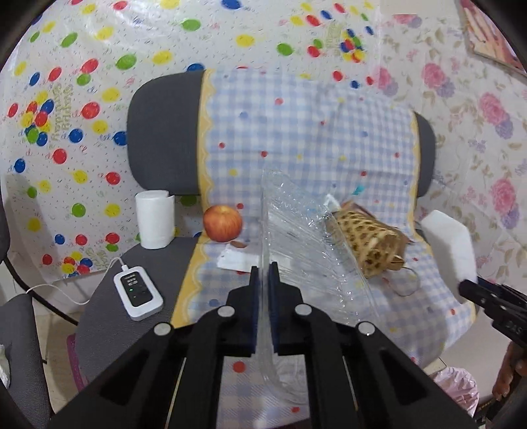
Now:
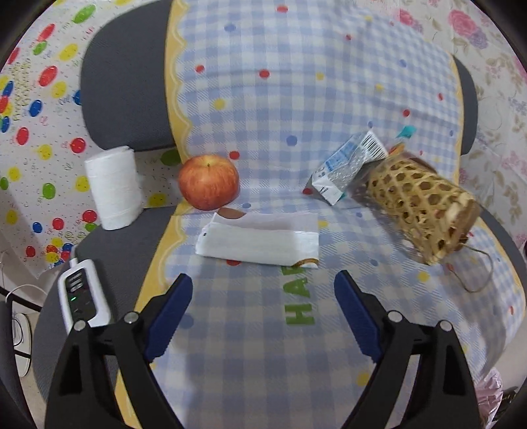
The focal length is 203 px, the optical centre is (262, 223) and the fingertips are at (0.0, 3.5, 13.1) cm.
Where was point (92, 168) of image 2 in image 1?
[142, 204]
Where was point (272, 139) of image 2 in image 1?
[266, 197]
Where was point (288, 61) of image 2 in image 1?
[280, 145]
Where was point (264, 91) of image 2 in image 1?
[263, 165]
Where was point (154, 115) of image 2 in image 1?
[188, 173]
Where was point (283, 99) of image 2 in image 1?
[274, 171]
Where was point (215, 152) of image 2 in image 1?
[227, 203]
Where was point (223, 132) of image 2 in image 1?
[234, 191]
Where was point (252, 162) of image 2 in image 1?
[252, 212]
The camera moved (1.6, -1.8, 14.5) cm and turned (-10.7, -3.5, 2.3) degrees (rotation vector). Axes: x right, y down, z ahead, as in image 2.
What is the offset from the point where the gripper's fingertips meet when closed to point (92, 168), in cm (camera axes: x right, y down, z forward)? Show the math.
In image 1: (142, 204)
Lens distortion: too large to triangulate
Estimated depth ≈ 18.4 cm
Right of the camera ≈ -21.8 cm
Down from the camera ≈ -7.0 cm
Offset = (right, down, depth) − fingertips = (-21.8, -7.0, 18.4) − (0.0, 3.5, 13.1) = (-21.8, -10.5, 5.3) cm
Between the fingers? no
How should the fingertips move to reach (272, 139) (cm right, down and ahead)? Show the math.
In image 1: (266, 197)
Lens distortion: too large to triangulate
Estimated depth ≈ 26.1 cm
Right of the camera ≈ 1.4 cm
Down from the camera ≈ -11.4 cm
Offset = (right, down, depth) − fingertips = (1.4, -11.4, 26.1) − (0.0, 3.5, 13.1) = (1.4, -14.9, 13.0) cm
Between the fingers? no
